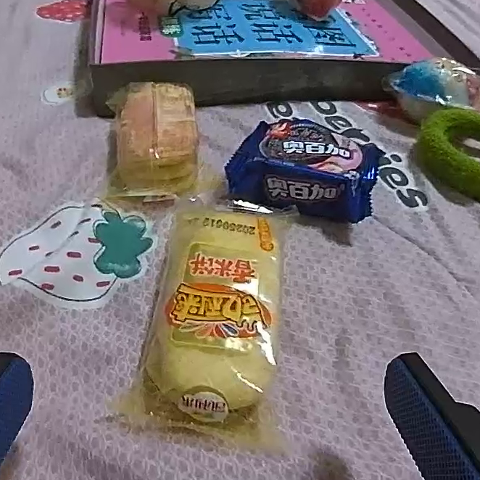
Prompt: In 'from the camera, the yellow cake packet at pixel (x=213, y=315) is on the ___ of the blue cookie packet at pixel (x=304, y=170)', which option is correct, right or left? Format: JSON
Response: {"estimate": "left"}

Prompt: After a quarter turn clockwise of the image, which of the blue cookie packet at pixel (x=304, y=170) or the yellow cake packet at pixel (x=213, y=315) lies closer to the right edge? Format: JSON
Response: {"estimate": "the blue cookie packet"}

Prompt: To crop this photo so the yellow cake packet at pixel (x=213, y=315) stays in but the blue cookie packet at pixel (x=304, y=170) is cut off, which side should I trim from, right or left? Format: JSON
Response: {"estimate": "right"}

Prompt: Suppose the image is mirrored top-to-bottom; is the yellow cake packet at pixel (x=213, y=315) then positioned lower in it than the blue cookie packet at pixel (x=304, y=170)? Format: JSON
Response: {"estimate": "no"}

